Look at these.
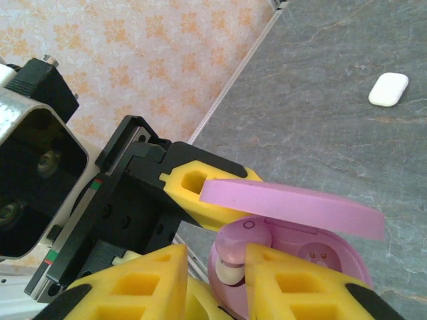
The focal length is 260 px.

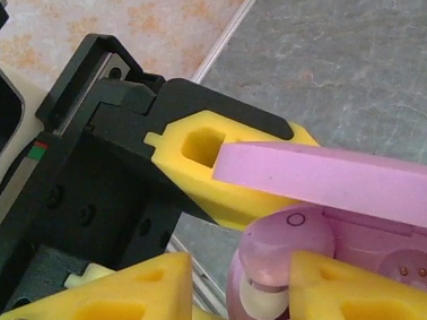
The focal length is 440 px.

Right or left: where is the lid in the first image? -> right
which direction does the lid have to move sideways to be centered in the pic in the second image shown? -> left
